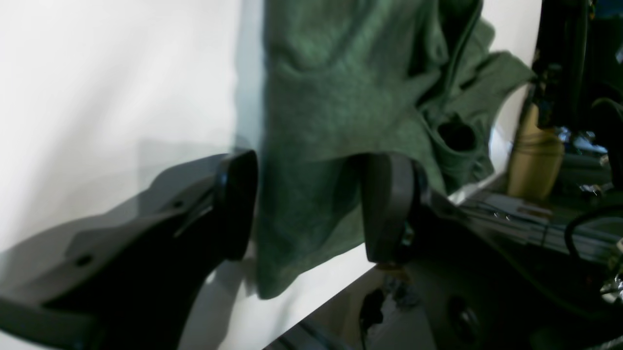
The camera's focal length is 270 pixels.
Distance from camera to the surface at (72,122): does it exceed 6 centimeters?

yes

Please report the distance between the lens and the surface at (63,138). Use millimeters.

82 millimeters

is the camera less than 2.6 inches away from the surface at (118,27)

no

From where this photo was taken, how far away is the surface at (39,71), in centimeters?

7.5 centimeters

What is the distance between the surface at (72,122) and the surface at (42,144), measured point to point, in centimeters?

1.0 centimeters

